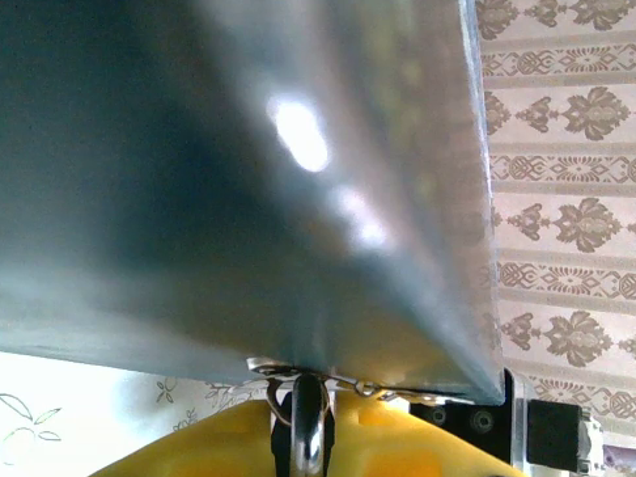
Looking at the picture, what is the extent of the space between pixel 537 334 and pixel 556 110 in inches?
11.38

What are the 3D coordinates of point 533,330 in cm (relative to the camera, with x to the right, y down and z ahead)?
(27.3, 11.7, 66.2)

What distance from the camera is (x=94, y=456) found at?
5.07 inches

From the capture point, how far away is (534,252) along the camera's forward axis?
0.668 m

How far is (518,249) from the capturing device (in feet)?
2.218

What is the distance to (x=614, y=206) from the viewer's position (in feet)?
2.101

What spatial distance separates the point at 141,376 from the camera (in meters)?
0.143

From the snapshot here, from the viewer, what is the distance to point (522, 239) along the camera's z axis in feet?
2.215

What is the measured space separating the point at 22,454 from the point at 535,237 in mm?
661

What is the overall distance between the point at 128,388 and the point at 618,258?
0.647 meters

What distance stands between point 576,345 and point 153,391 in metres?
0.621

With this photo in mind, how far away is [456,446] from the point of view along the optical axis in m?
0.073

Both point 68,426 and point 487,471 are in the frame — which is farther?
point 68,426

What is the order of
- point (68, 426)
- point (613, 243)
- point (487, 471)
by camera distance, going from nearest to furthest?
point (487, 471) < point (68, 426) < point (613, 243)

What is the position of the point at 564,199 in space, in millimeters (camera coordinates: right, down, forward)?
(312, -49, 661)

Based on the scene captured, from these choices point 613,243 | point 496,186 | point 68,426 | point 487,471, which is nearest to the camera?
point 487,471

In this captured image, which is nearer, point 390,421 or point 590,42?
point 390,421

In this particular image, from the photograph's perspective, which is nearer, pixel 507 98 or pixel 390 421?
pixel 390 421

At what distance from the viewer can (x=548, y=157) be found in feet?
2.205

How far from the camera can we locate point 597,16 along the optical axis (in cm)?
66.4

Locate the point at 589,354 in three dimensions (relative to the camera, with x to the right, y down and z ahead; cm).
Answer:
(33.1, 14.1, 63.7)

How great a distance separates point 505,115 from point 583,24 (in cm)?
14.6

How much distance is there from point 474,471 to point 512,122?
695mm
